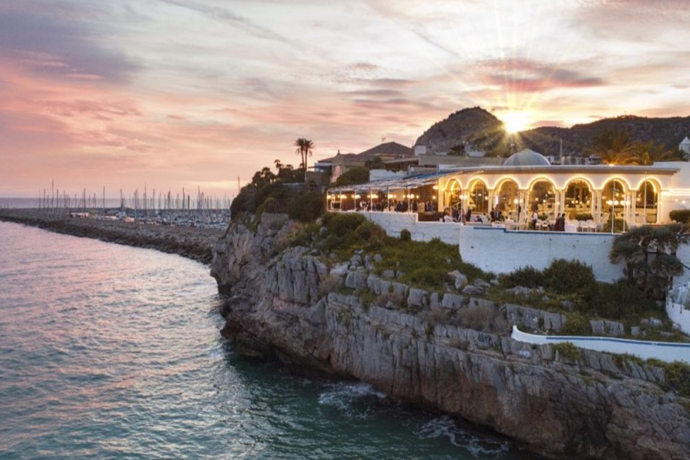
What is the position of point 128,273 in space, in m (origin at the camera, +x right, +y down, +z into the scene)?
(-27.86, 5.61, 68.82)

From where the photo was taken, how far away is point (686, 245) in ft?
81.1

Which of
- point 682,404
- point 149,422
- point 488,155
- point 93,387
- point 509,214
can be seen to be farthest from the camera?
point 488,155

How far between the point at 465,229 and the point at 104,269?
58480mm

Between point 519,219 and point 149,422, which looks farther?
point 519,219

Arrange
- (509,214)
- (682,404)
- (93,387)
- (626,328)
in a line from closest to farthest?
(682,404)
(626,328)
(93,387)
(509,214)

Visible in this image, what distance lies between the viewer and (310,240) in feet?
128

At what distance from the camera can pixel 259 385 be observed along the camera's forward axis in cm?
2933

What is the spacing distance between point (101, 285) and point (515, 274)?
1929 inches

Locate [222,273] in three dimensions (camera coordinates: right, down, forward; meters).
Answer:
(-12.60, 4.48, 54.61)

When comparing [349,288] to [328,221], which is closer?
[349,288]

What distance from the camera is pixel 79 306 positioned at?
48844 millimetres

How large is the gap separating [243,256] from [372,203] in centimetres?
1360

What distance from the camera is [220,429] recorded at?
78.7 ft

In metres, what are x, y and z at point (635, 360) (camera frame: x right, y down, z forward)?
(10.89, 4.88, 19.28)

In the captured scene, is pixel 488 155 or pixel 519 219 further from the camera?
pixel 488 155

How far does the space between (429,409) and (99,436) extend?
14.8m

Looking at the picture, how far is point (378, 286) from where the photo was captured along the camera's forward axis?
28536 millimetres

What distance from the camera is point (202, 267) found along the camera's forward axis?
76179 mm

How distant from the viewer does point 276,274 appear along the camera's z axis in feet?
118

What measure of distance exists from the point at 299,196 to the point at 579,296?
1252 inches

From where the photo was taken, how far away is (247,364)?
32.9m

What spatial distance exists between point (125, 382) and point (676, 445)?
26.6 metres
